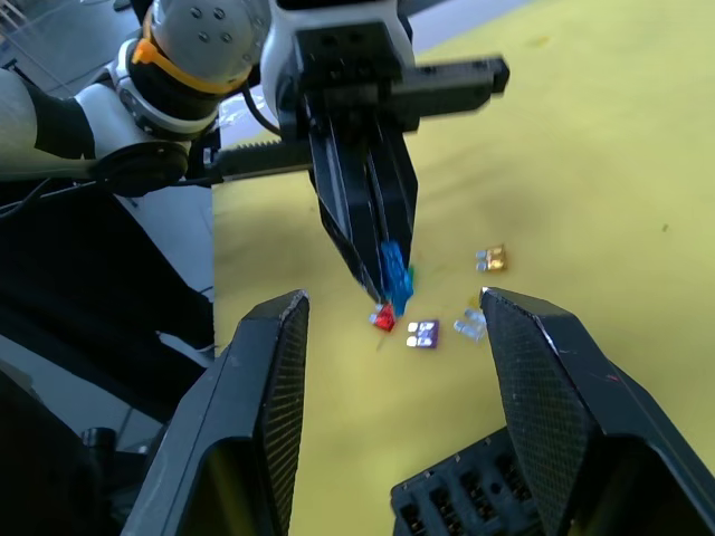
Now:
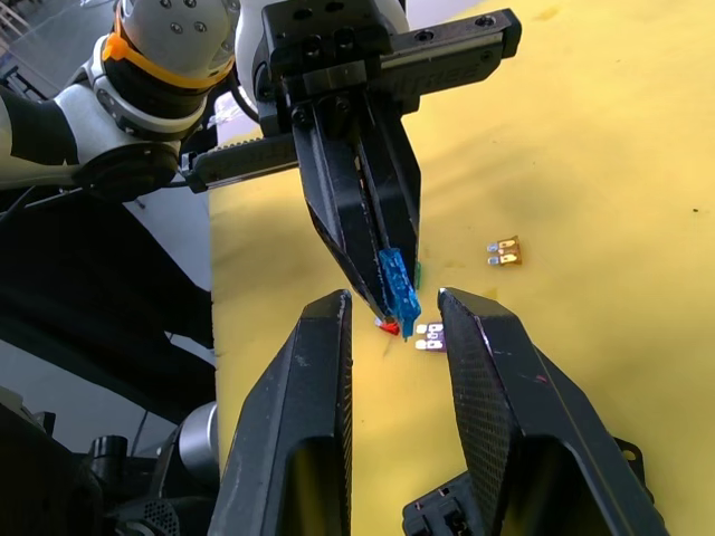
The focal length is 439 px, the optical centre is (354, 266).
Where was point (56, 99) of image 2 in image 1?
[76, 97]
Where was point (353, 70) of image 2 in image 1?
[367, 92]
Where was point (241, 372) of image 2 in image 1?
hidden
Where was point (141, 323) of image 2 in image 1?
[132, 319]
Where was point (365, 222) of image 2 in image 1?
[370, 219]
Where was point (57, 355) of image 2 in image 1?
[46, 348]
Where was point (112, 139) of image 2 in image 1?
[129, 136]
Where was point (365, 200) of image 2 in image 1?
[371, 200]
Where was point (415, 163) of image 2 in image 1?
[413, 174]
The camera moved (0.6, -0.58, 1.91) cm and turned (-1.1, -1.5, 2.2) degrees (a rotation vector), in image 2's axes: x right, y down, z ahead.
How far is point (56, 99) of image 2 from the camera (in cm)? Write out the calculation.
In image 1: (76, 97)
Lens distortion: small
Corrected for the turn = (76, 97) rotated by (1.1, 1.5, -2.2) degrees = (84, 101)
Shift in x = 84 - 56 = 28 px
Pixels from centre = 84 - 354 = -270 px
Depth = (focal length · move right - pixels from centre · move ahead) / shift = (439 · 0.6 - (-270) · 1.91) / 28 = (263.4 - (-515.7)) / 28 = 779.1 / 28 = 27.8 cm
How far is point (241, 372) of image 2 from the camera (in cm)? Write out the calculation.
In image 1: hidden, so can't triangulate
Depth by eye ≈ 28.7 cm
